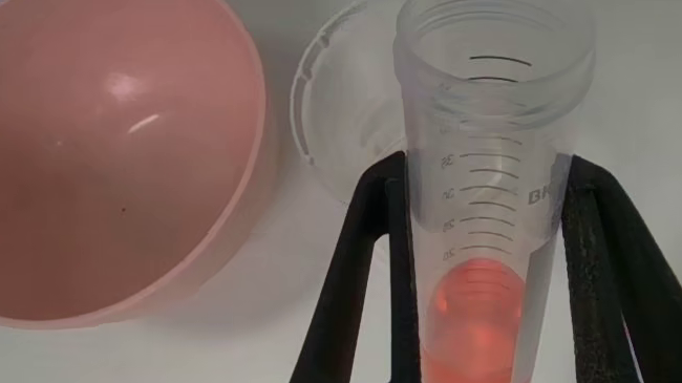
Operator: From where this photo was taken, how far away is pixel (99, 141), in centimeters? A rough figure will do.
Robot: 34cm
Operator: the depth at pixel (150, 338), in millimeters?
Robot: 325mm
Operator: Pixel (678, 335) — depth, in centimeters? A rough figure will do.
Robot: 8cm
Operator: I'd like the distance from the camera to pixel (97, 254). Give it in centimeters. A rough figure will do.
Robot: 32cm
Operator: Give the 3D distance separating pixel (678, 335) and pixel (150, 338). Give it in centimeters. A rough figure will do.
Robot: 28cm
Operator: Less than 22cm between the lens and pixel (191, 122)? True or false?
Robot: False
